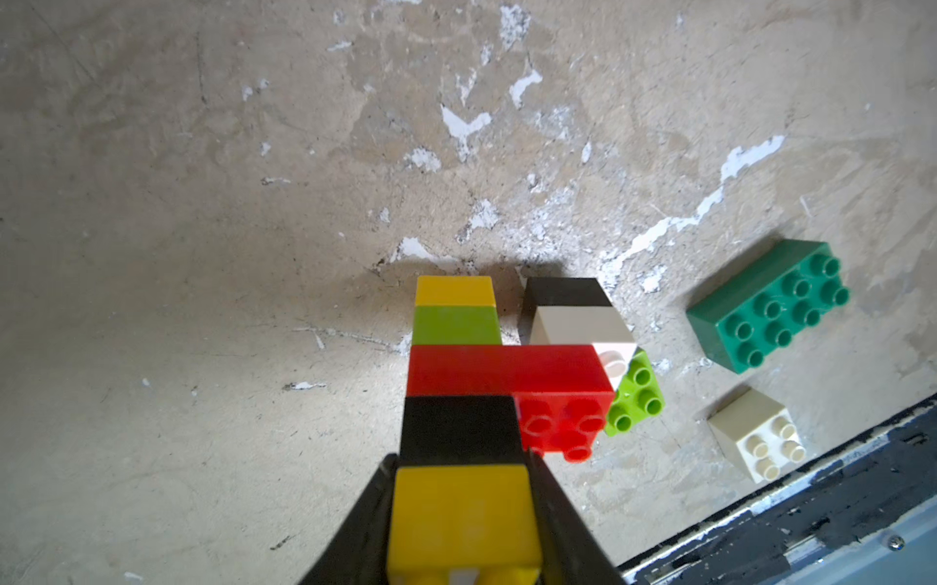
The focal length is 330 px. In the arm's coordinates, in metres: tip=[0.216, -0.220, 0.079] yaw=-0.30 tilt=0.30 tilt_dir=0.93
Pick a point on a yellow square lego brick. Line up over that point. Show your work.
Yellow square lego brick: at (463, 520)
Where the gripper would land: (465, 472)
Gap right in the picture ≈ -0.003 m
Gap up in the picture ≈ 0.006 m, after correcting for the viewing angle (in raw pixels, the point is below the landing spot)
Picture right, in the arm's axes = (cos(yaw), sin(yaw)) = (cos(-0.30), sin(-0.30)) = (0.955, -0.296)
Picture up, in the arm's axes = (-sin(yaw), cos(yaw)) = (0.296, 0.955)
Move = gap right × picture right + gap up × picture up = -0.003 × (0.955, -0.296) + 0.006 × (0.296, 0.955) = (-0.001, 0.007) m
New position = tip + move = (0.216, -0.220) + (-0.001, 0.007) = (0.215, -0.213) m
Distance to move = √((-0.001)² + 0.007²) = 0.007 m
Lined up before moving (within 0.02 m)? 0.007 < 0.02, so yes
